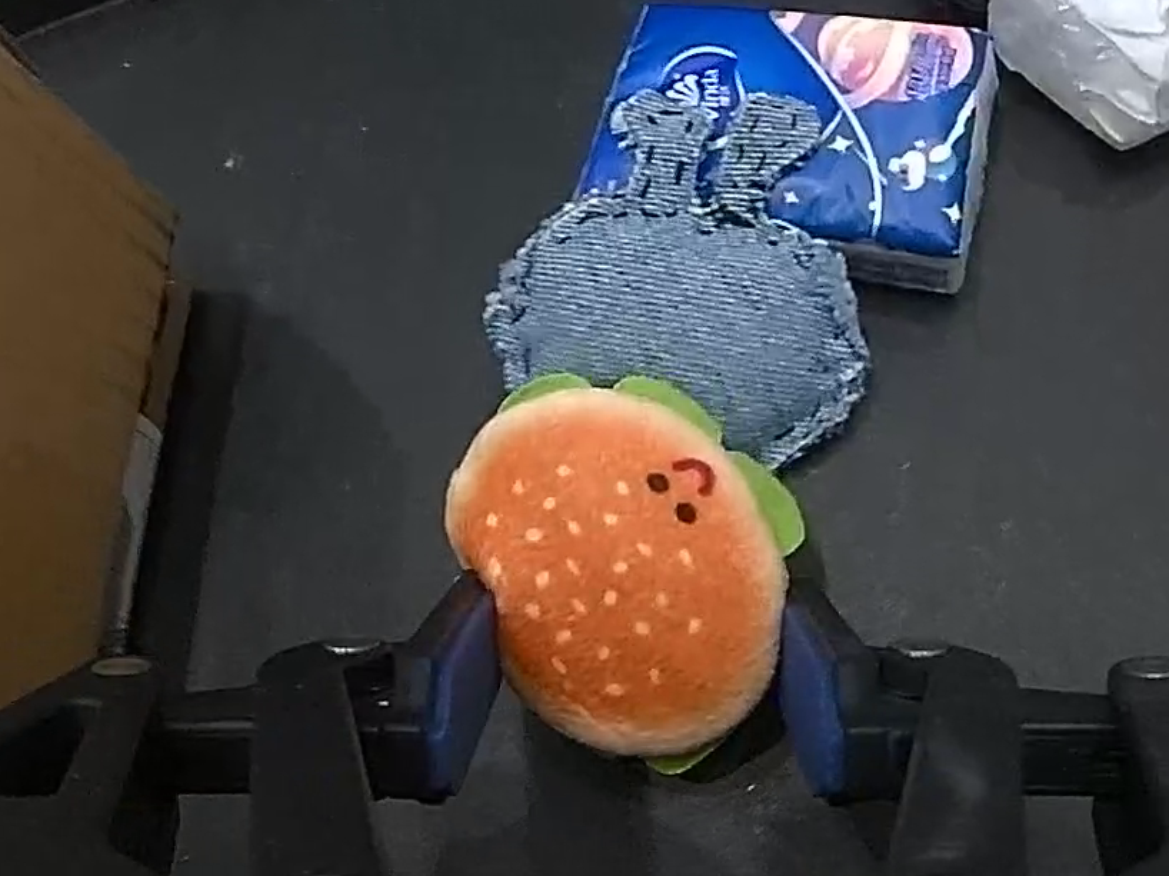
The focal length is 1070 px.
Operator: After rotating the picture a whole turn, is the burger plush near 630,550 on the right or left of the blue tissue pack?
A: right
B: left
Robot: B
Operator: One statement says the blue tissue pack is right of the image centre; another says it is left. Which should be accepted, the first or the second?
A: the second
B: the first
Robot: B
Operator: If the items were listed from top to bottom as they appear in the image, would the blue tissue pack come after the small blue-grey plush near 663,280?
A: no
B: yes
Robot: A
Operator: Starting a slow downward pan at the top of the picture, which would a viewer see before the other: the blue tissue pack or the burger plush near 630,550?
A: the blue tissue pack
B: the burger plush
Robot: A
